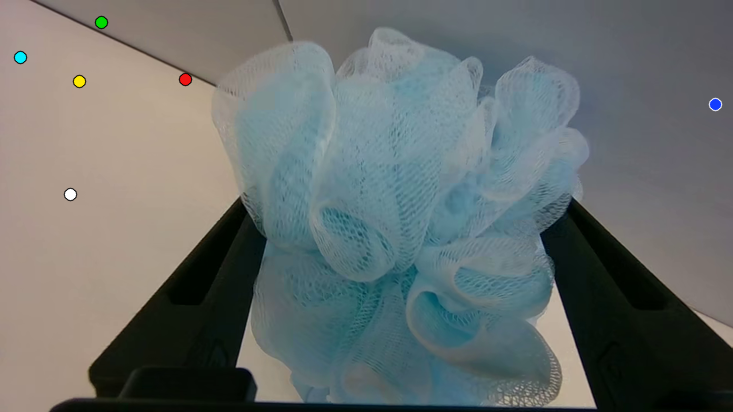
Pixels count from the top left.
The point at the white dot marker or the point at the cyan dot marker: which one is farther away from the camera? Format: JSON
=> {"answer": "point at the cyan dot marker"}
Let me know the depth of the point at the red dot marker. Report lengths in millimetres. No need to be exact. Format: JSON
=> {"answer_mm": 329}
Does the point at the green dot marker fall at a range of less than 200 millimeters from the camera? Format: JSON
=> {"answer": false}
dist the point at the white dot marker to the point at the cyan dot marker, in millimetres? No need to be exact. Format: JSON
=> {"answer_mm": 164}
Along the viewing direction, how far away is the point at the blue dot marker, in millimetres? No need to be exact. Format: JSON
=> {"answer_mm": 121}
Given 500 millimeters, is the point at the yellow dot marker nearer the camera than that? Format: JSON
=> {"answer": true}
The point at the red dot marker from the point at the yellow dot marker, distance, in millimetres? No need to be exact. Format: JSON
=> {"answer_mm": 98}
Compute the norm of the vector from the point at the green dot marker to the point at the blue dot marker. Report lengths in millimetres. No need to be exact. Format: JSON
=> {"answer_mm": 424}
